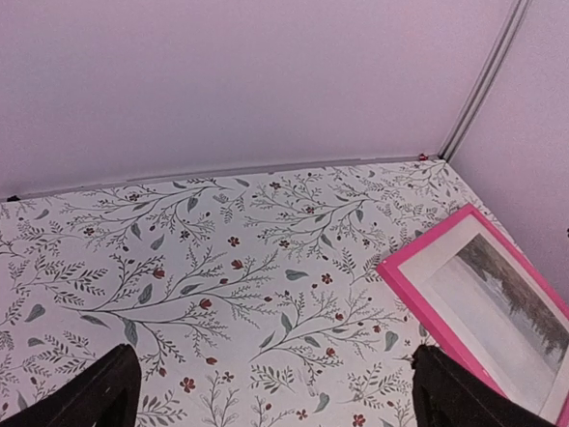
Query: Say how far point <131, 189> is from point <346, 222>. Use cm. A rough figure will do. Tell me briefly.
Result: ~36 centimeters
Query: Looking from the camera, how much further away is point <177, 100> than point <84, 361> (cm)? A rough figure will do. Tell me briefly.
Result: Just about 15 centimeters.
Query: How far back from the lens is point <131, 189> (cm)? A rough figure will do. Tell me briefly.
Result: 49 centimeters from the camera.
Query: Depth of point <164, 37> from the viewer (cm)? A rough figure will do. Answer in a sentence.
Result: That's 37 centimeters.
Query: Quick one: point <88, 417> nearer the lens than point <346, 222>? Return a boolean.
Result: True
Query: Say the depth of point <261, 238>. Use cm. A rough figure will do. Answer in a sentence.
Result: I'd estimate 48 centimeters.
